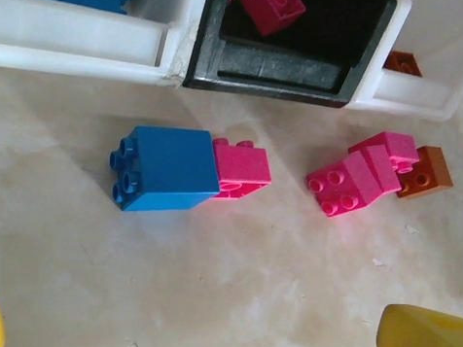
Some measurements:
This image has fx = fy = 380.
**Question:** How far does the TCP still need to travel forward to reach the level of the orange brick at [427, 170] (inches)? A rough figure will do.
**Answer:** 7 in in the pointing direction.

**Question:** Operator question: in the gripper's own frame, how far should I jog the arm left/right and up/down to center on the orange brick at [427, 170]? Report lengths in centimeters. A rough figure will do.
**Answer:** Shift 17 cm to the right and 4 cm down.

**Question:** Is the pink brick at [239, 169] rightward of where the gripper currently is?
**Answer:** Yes

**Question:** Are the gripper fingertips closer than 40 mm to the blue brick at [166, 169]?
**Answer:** No

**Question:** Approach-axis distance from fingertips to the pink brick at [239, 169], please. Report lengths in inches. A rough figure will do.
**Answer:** That'd be 4 in.

